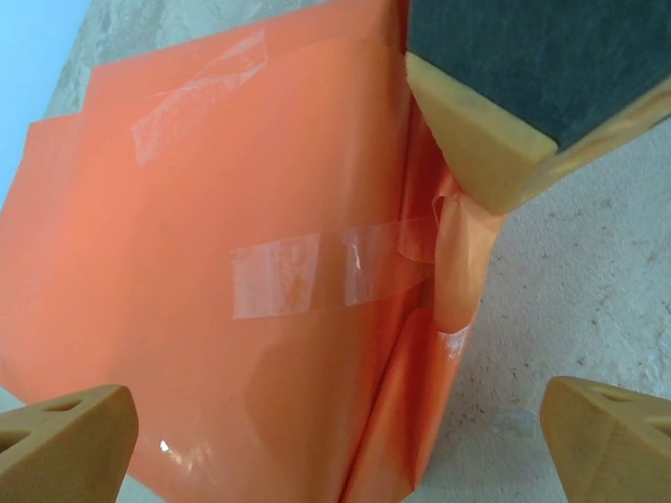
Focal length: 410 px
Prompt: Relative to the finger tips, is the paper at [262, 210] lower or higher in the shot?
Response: higher

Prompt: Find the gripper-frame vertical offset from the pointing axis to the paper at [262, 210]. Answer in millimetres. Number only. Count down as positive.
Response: -32

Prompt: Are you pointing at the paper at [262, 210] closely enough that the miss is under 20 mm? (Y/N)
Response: N

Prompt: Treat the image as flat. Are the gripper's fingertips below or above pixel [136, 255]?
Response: below

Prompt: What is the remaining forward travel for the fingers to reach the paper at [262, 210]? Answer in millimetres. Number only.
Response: 36

